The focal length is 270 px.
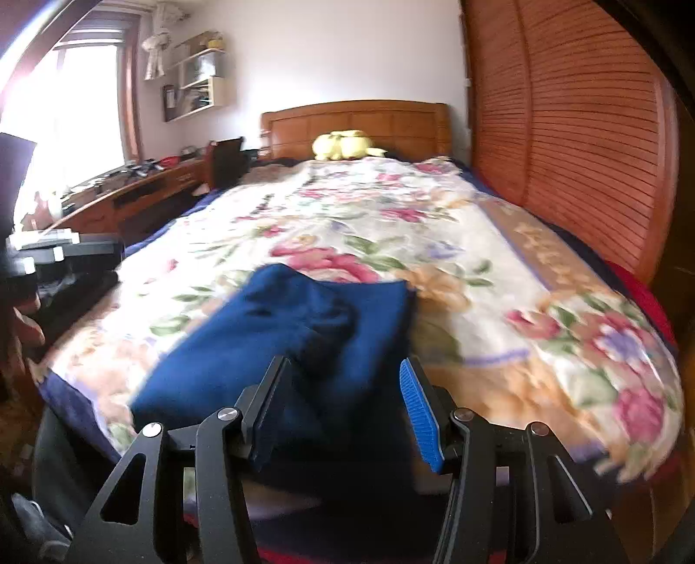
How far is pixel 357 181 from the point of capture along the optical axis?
51.83 inches

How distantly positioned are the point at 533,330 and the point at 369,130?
1808mm

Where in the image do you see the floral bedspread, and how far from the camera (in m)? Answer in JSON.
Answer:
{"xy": [347, 208], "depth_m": 0.915}

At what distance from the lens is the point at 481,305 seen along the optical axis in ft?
1.42

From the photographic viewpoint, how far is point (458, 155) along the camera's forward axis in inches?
69.54

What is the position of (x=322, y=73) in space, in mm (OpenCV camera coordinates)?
(-147, -1662, 1591)

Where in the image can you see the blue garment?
(278, 347)

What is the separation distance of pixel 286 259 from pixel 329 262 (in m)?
0.11

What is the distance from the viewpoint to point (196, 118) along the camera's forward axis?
1851mm

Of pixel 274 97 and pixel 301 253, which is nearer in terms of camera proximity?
pixel 301 253

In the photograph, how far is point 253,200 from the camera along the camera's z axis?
1.19 metres

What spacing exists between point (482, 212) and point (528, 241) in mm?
187

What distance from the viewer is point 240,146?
61.43 inches

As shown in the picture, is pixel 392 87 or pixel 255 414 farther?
pixel 392 87

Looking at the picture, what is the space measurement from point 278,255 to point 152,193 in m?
1.41

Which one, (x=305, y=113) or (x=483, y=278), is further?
(x=305, y=113)

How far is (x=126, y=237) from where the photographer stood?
3.899 feet

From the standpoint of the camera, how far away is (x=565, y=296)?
383 millimetres

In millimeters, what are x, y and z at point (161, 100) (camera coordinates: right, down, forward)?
(-1603, -1682, 1528)
